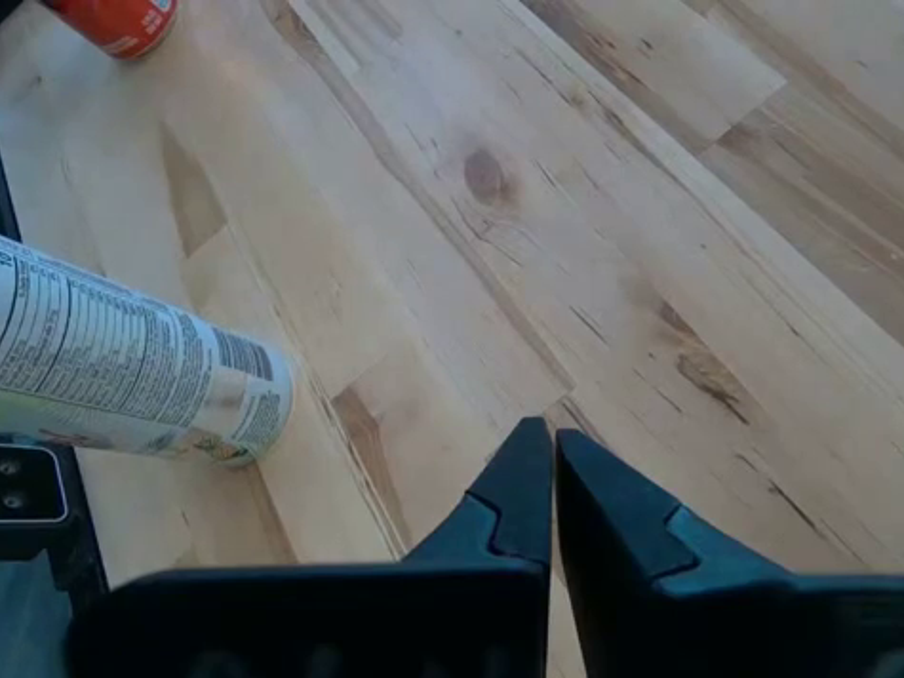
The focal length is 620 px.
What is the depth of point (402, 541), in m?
0.235
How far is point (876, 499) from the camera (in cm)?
18.2
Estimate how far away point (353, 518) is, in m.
0.245
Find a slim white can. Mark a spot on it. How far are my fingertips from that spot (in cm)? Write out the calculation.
Where the fingertips would meet: pixel (566, 447), depth ≈ 10.9 cm
Slim white can: pixel (40, 353), depth ≈ 17.7 cm
Forward = object depth − fingertip depth = 17.7 − 10.9 = 6.8 cm
Right of the fingertips ≈ -14.5 cm
Down from the fingertips ≈ -1.5 cm
Straight-line distance = √(forward² + right² + down²) = √(6.8² + (-14.5)² + (-1.5)²) = 16.1 cm
